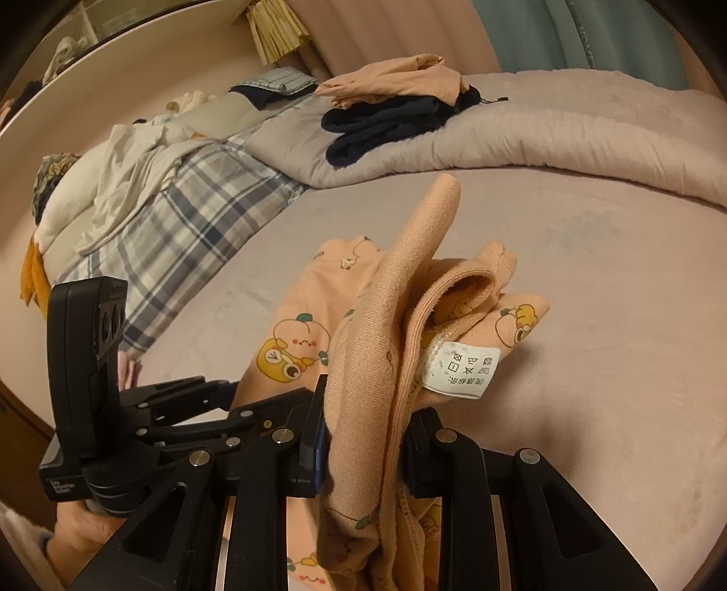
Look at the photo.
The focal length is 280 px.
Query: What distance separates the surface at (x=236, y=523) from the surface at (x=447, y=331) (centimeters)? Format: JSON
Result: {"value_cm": 9.2}
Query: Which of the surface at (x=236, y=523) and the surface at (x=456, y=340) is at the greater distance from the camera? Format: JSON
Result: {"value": "surface at (x=456, y=340)"}
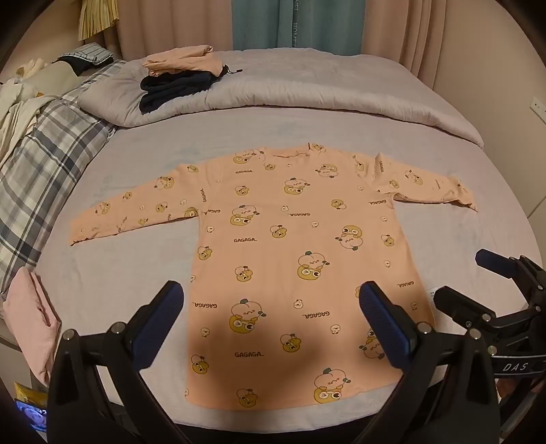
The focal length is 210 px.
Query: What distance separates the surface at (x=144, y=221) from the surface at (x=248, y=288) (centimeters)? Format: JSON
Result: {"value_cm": 22.9}
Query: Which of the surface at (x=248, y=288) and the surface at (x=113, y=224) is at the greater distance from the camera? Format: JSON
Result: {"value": "surface at (x=113, y=224)"}
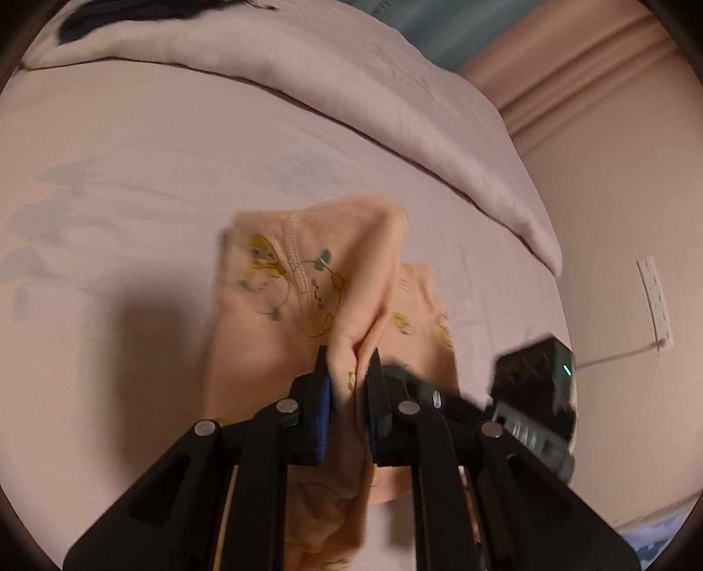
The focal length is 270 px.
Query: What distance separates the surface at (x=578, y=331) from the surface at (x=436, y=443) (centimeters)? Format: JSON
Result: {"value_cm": 139.9}
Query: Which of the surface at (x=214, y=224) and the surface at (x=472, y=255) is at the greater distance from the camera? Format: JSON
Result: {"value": "surface at (x=472, y=255)"}
